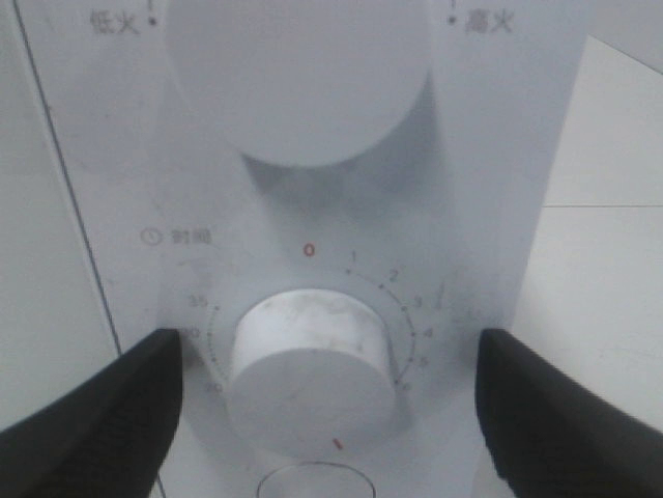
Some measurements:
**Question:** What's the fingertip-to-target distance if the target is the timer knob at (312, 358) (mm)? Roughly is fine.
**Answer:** approx. 19 millimeters

